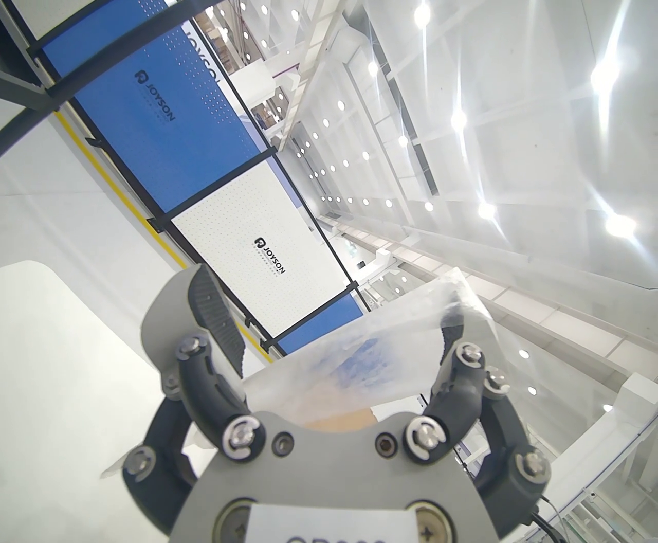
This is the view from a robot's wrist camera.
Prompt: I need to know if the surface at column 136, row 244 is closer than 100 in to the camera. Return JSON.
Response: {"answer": true}

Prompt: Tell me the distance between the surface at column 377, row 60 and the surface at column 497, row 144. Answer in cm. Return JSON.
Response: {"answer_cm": 512.2}

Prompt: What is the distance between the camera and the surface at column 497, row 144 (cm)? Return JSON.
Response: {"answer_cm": 671.0}

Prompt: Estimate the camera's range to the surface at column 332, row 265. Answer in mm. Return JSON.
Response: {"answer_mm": 2464}

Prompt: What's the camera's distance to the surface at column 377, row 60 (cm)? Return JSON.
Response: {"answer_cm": 823.7}

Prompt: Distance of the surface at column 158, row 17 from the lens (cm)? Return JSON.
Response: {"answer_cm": 30.2}

